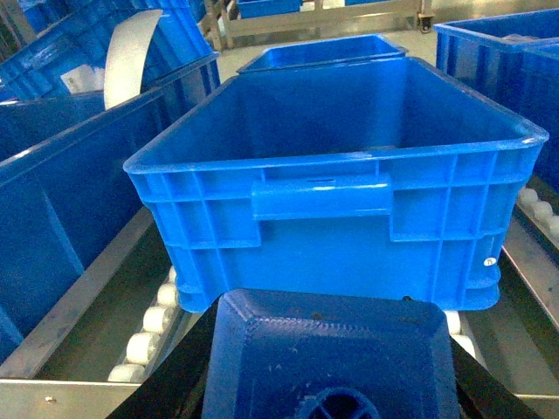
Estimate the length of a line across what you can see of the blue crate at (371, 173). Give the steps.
Physical span ≈ 30.1 cm
Opposite edges: (129, 176), (531, 172)
Span in the image = √((531 − 129)² + (176 − 172)²) = 402 px
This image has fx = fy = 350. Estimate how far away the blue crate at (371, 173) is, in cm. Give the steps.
Distance from the camera = focal length × physical span ÷ span in the image = 350 × 30.1 ÷ 402 = 26.2 cm
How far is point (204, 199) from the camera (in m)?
0.28
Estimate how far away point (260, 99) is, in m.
0.65
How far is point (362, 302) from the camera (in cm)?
7.0
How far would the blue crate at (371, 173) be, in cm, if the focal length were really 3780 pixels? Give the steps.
Distance from the camera = focal length × physical span ÷ span in the image = 3780 × 30.1 ÷ 402 = 283.0 cm
